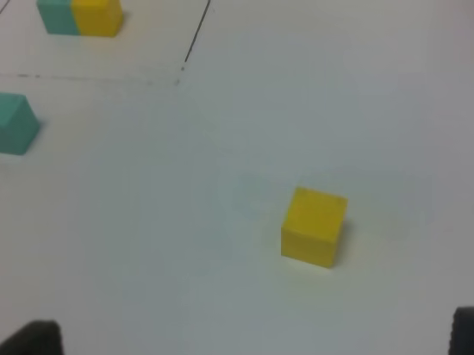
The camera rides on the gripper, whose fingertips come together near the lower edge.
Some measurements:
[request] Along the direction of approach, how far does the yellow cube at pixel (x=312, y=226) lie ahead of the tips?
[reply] 0.237 metres.
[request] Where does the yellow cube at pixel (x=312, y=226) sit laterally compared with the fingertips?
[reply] Right 0.060 metres.
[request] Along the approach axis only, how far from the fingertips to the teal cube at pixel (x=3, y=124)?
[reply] 0.353 metres.
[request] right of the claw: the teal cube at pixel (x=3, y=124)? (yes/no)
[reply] No.
